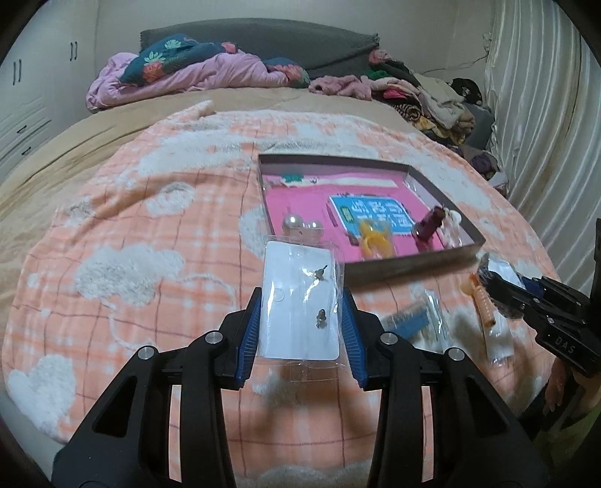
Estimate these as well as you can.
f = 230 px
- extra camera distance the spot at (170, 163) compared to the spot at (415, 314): 18.4 centimeters.
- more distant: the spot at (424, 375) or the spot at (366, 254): The spot at (366, 254).
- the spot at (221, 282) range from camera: 20.4 centimeters.
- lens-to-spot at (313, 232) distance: 23.4 centimeters.
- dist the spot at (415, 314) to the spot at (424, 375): 13.7 centimeters.
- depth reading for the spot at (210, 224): 26.3 centimeters.
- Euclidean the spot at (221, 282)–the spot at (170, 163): 29.6 centimeters.
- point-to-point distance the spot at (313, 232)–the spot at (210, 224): 12.5 centimeters.
